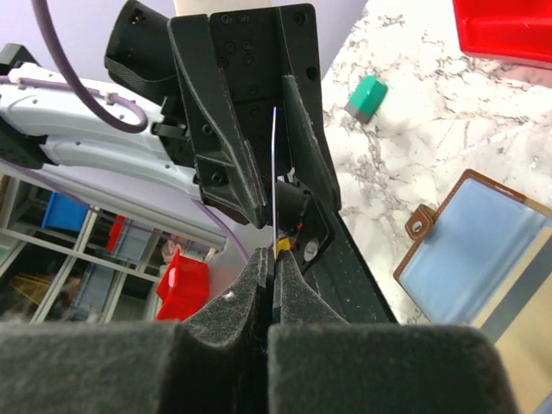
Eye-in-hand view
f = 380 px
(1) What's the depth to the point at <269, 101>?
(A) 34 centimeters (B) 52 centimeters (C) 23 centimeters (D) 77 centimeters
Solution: C
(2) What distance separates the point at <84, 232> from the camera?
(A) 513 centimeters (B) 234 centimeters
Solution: B
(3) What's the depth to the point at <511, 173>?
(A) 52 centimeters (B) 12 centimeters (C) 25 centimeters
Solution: C
